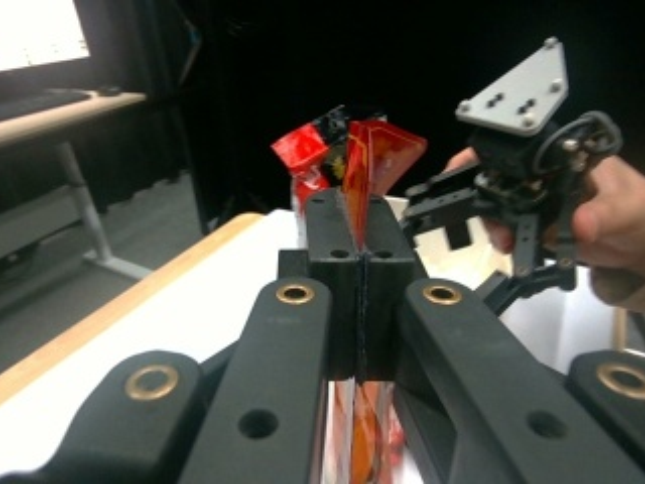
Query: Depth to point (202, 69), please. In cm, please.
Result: Roughly 148.0 cm from the viewpoint.
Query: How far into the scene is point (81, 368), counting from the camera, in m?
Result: That's 0.465 m.
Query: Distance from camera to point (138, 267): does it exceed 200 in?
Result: Nope
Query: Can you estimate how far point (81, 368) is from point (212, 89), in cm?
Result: approx 121.6 cm
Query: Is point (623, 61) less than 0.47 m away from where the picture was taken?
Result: Nope
